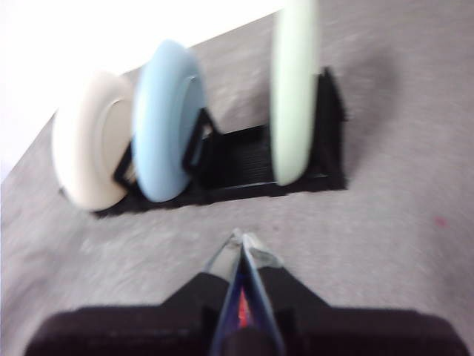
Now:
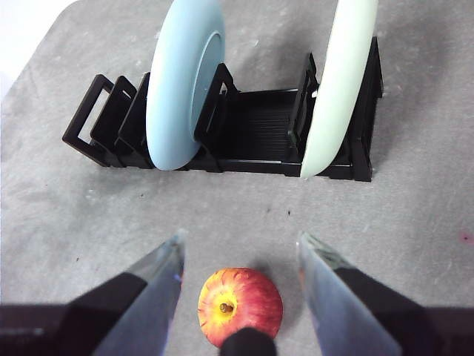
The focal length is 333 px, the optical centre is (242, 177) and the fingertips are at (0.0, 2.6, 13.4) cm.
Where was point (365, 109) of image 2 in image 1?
[327, 118]
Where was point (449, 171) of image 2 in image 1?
[416, 169]
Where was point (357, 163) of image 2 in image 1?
[331, 173]
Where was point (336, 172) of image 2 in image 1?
[314, 185]
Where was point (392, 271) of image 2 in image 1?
[379, 264]
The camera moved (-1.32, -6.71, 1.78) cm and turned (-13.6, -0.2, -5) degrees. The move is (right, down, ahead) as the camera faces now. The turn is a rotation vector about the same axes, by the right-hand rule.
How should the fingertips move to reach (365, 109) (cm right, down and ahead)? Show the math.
Same point in image 1: (327, 118)
Lens distortion: small
With the camera's turn undone = (327, 118) rotated by (13.6, 0.2, 5) degrees = (343, 40)
Disparity in y = 40 - 109 = -69 px
Pixels from centre = 40 - 177 = -137 px
Depth = (focal length * move down - pixels from centre * move ahead) / disparity = (333 * (-6.71) - (-137) * 1.78) / (-69) = (-2234.43 - (-243.86)) / (-69) = -1990.57 / (-69) = 28.8 cm
Right of the camera ~ 10.5 cm
Down from the camera ~ -5.8 cm
From the fingertips = (right, down, depth) - fingertips = (10.5, -5.8, 28.8) - (0.0, 2.6, 13.4) = (10.5, -8.4, 15.4) cm
Between the fingers? no
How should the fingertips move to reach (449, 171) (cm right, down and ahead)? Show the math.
Same point in image 1: (416, 169)
Lens distortion: small
With the camera's turn undone = (416, 169) rotated by (13.6, 0.2, 5) degrees = (426, 104)
Disparity in y = 104 - 171 = -67 px
Pixels from centre = 104 - 177 = -73 px
Depth = (focal length * move down - pixels from centre * move ahead) / disparity = (333 * (-6.71) - (-73) * 1.78) / (-67) = (-2234.43 - (-129.94)) / (-67) = -2104.49 / (-67) = 31.4 cm
Right of the camera ~ 19.4 cm
Down from the camera ~ -0.5 cm
From the fingertips = (right, down, depth) - fingertips = (19.4, -0.5, 31.4) - (0.0, 2.6, 13.4) = (19.4, -3.1, 18.0) cm
Between the fingers? no
